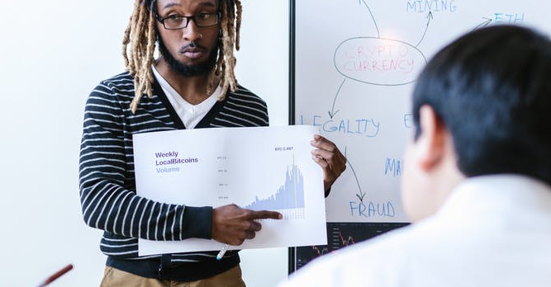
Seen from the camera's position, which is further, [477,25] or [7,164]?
[7,164]

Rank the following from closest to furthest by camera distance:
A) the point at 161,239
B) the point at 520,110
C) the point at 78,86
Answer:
1. the point at 520,110
2. the point at 161,239
3. the point at 78,86

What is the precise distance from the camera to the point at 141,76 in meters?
1.94

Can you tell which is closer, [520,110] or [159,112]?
[520,110]

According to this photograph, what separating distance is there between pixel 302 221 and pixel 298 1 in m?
0.65

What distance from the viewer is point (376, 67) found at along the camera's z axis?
2187 millimetres

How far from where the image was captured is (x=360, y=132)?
85.8 inches

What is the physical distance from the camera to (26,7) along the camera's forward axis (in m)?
2.69

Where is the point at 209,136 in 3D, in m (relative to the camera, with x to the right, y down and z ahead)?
(-0.15, -0.02, 1.87)

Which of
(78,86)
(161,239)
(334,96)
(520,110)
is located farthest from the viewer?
(78,86)

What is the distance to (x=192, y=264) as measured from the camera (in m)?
1.87

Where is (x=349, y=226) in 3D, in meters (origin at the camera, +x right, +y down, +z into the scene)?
(0.20, 0.22, 2.16)

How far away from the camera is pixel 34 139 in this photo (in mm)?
2669

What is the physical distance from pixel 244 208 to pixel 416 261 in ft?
4.08

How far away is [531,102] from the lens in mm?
747

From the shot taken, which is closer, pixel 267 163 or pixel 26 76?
pixel 267 163

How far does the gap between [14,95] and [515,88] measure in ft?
7.27

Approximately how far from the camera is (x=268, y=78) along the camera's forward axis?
257 cm

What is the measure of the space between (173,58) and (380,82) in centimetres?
57

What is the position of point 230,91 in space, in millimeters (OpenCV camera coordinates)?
(-110, -127, 2017)

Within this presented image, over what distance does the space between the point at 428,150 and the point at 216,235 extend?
3.45ft

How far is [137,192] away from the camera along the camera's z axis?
73.3 inches

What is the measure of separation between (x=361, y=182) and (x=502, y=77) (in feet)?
4.67
